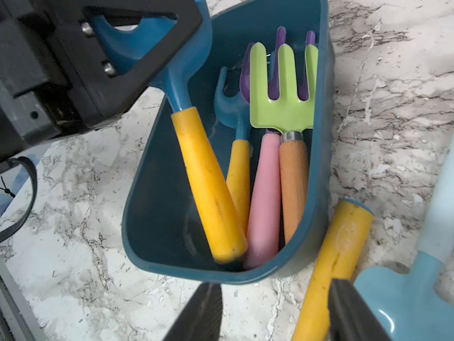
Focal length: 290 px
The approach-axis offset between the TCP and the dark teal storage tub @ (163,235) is 12.2cm.
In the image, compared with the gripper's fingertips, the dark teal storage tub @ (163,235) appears higher.
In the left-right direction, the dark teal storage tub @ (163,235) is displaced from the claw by 9.0cm to the left.
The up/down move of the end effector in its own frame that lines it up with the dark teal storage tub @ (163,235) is 9.3cm down.
